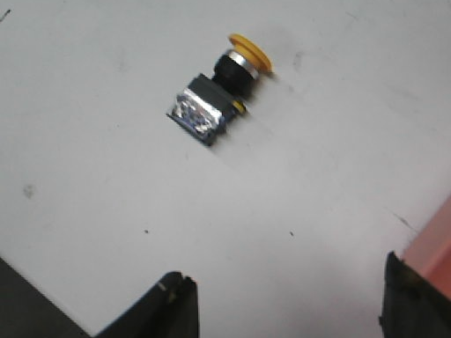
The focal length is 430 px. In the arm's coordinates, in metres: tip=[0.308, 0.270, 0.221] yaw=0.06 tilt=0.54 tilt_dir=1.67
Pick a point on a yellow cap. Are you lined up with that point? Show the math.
Yellow cap: pixel (243, 47)
Where the gripper would land: (294, 276)
Error right in the image ≈ -0.032 m
Error up in the image ≈ 0.158 m
Image right, in the arm's axes = (cos(yaw), sin(yaw)) = (cos(0.06), sin(0.06)) = (0.998, 0.060)
Image up, in the arm's axes = (-sin(yaw), cos(yaw)) = (-0.060, 0.998)
Move = error right * image right + error up * image up = -0.032 * (0.998, 0.060) + 0.158 * (-0.060, 0.998) = (-0.041, 0.156) m
Target = tip + move = (0.308, 0.270) + (-0.041, 0.156) = (0.267, 0.426) m
Distance to move = sqrt((-0.041)^2 + 0.156^2) = 0.161 m
Lined up (within 0.02 m)? 0.161 >= 0.02, so no
